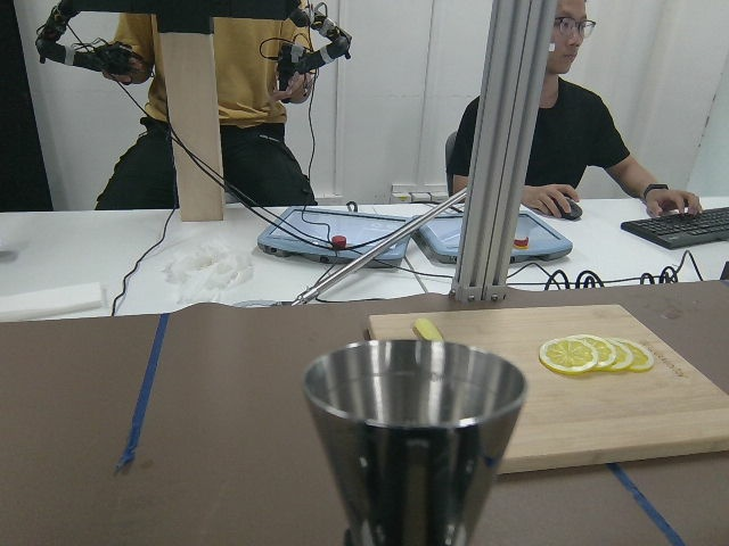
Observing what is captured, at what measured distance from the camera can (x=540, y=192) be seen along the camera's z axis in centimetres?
138.8

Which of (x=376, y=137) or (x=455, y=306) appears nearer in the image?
(x=455, y=306)

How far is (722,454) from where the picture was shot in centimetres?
46.7

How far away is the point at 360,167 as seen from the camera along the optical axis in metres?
2.596

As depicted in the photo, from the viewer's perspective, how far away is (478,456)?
20.5 cm

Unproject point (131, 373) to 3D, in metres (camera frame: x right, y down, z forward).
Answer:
(-0.236, 0.099, 0.534)

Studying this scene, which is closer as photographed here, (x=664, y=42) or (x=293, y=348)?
(x=293, y=348)

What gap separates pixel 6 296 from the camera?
0.867 metres

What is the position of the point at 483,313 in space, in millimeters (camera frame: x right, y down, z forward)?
(144, 46, 643)

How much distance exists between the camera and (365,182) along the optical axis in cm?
263.4

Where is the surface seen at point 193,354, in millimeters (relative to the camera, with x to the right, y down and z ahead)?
(-185, 84, 569)

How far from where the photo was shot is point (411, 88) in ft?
8.140

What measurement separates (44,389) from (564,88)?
5.138ft

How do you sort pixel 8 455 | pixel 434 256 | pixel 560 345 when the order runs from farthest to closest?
pixel 434 256 > pixel 560 345 > pixel 8 455

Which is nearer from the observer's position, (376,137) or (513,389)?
(513,389)

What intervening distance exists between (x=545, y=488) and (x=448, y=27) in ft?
7.789

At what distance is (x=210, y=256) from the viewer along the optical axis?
0.970 metres

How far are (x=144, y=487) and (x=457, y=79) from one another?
8.018 ft

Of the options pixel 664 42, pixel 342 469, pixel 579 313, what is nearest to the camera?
pixel 342 469

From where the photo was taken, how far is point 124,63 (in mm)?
1305

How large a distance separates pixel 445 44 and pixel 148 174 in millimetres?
1599

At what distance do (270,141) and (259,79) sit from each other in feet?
0.619

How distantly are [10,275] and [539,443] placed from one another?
0.926m
